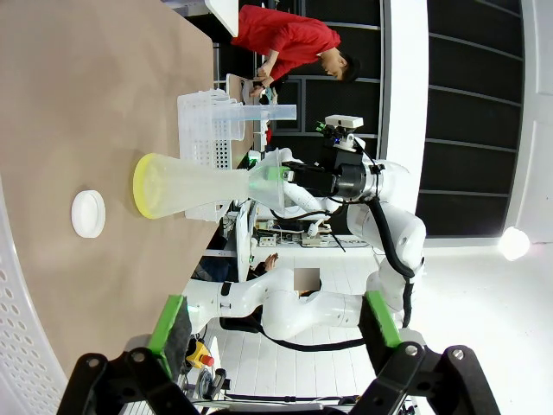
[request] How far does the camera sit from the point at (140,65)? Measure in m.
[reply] 0.42 m
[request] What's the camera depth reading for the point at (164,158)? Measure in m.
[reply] 0.45 m
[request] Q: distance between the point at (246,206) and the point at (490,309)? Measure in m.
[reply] 3.51 m
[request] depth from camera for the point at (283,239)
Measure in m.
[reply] 5.21 m
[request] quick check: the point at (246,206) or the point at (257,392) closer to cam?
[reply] the point at (246,206)
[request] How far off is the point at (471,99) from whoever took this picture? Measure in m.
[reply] 3.96 m
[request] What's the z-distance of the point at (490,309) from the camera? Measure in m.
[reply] 3.31 m
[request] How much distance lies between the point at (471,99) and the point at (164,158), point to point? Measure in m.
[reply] 5.05 m
